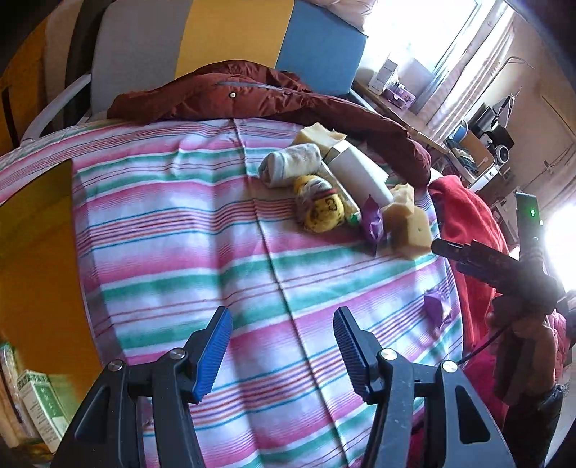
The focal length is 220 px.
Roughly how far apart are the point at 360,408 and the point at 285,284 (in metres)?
0.152

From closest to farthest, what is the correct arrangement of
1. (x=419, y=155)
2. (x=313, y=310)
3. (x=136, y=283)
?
(x=136, y=283), (x=313, y=310), (x=419, y=155)

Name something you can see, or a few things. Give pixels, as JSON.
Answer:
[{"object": "gold tin", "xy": [40, 259]}]

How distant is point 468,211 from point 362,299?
1.246 ft

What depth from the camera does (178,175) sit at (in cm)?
24.0

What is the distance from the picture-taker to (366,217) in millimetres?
266

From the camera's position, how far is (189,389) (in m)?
0.061

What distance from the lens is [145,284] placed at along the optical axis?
172mm

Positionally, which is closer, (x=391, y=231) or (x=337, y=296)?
(x=337, y=296)

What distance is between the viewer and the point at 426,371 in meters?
0.066

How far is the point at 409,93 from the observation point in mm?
959

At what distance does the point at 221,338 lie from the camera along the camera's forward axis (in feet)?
0.326

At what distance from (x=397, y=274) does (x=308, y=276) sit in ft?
0.488

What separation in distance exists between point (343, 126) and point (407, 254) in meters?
0.312

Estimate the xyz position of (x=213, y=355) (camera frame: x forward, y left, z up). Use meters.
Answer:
(0.087, 0.031, -0.046)

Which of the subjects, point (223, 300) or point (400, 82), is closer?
point (223, 300)

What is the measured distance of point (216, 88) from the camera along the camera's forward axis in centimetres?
26.8

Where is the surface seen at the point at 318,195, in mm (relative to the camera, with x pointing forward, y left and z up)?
(236, -39, 62)
